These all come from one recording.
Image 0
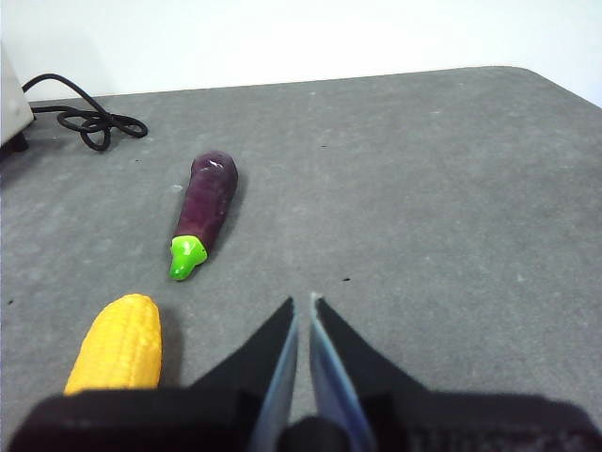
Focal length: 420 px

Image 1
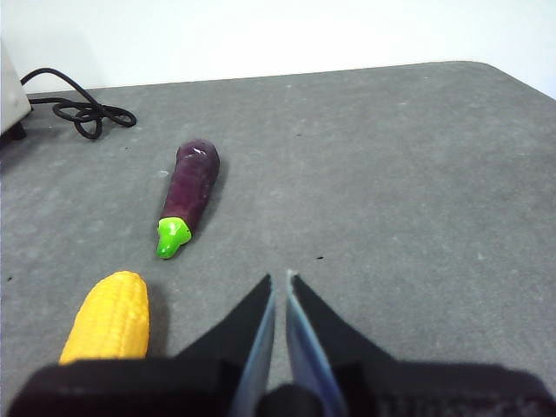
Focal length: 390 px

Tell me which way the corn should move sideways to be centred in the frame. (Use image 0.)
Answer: Right.
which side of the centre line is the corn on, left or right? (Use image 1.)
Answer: Left.
